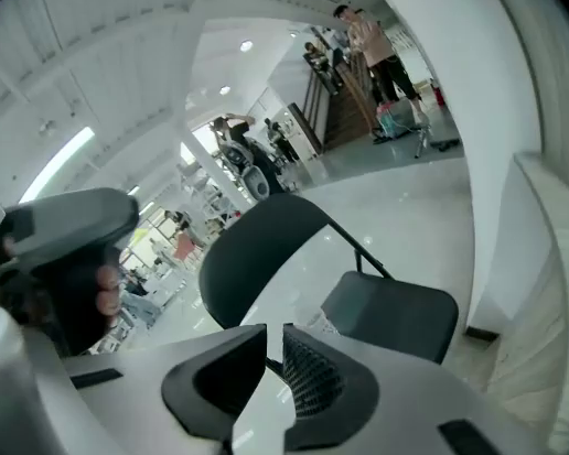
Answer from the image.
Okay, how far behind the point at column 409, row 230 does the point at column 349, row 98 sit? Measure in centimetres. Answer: 209.7 centimetres, approximately.
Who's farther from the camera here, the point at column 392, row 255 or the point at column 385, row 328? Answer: the point at column 392, row 255
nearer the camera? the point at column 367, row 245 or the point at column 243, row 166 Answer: The point at column 367, row 245 is the nearer one.
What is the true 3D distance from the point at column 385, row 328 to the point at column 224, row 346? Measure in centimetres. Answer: Somewhere around 45.8 centimetres.
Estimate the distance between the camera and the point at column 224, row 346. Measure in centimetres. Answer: Its depth is about 6.6 centimetres.
